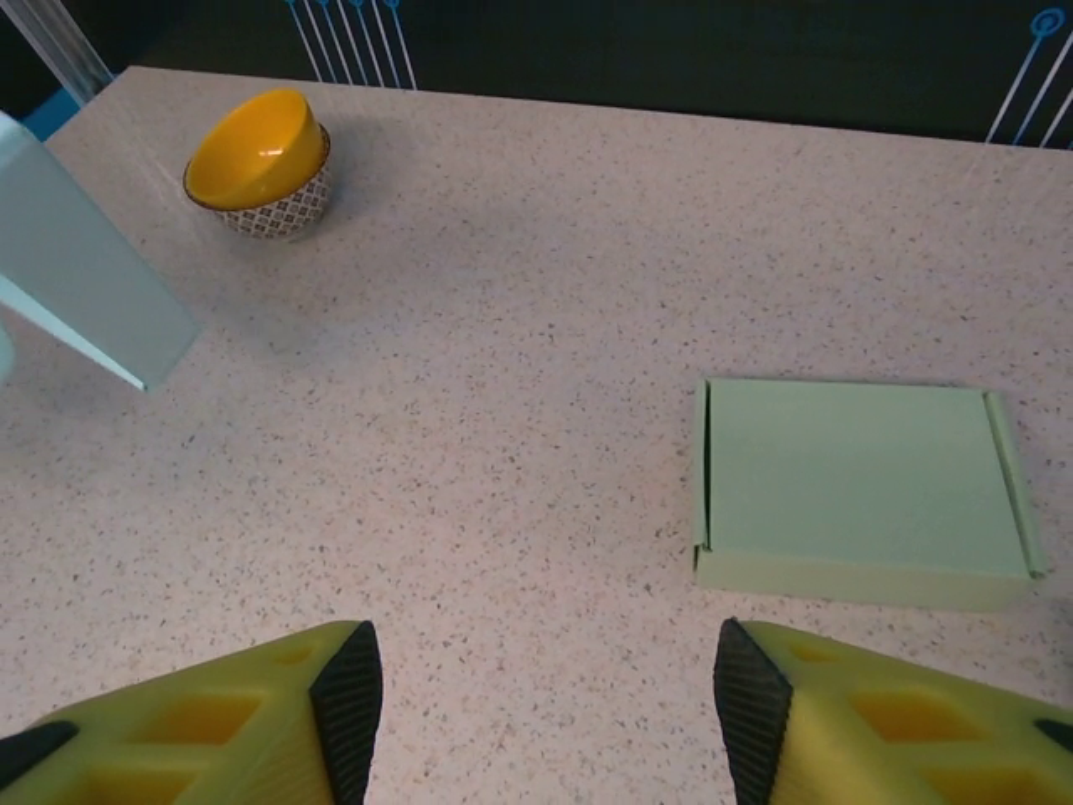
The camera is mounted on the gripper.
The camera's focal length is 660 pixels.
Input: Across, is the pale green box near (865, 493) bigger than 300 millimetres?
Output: no
